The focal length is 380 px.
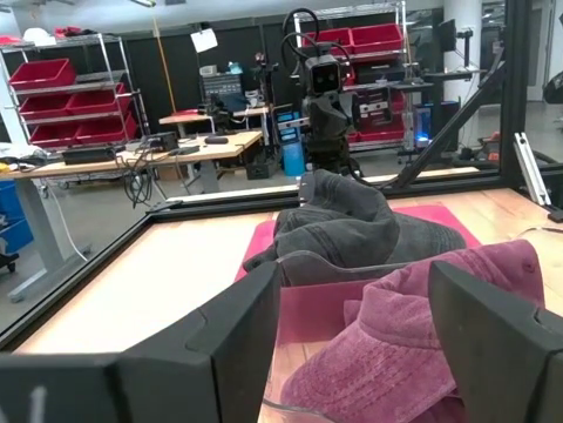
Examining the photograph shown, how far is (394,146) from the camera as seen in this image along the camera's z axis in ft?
12.955

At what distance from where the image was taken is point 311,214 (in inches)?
16.27

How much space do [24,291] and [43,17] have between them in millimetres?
3139

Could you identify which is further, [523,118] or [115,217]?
[115,217]

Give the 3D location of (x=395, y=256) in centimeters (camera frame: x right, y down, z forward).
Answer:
(11.1, 4.4, 35.8)

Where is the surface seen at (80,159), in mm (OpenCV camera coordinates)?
(-1087, -284, 2185)

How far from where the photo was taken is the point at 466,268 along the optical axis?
26.7 centimetres

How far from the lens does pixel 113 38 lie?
4.123 metres

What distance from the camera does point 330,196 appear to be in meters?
0.449

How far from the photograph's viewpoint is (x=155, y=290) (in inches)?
21.29

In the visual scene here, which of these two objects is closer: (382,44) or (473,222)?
(473,222)

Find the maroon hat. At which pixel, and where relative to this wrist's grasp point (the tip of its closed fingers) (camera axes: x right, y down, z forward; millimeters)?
[414,341], offset (54, 53, 100)

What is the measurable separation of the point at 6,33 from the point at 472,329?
213.72 inches

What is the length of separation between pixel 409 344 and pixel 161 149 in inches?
84.59

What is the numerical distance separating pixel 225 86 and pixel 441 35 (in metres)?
2.102

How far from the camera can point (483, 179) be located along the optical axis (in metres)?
0.743

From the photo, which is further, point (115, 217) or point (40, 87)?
point (40, 87)

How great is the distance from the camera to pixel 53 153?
2.388m
